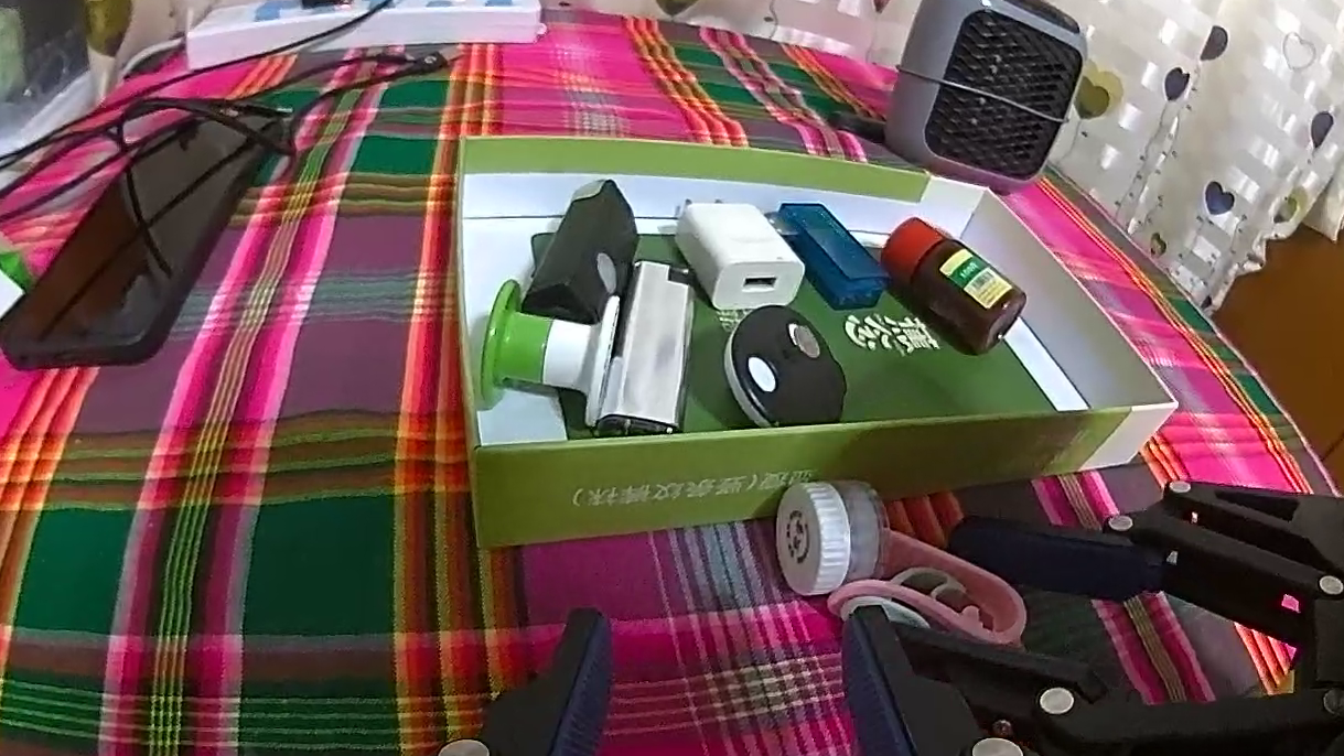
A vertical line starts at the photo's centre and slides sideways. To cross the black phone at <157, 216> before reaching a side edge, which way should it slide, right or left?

left

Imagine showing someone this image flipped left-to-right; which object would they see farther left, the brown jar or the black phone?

the brown jar

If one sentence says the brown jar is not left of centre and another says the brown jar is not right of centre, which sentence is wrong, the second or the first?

the second

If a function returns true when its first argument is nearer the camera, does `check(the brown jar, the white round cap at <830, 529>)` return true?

no

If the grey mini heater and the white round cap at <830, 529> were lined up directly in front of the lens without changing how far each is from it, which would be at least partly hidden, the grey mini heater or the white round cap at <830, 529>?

the grey mini heater

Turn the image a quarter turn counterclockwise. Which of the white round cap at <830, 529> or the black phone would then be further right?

the white round cap

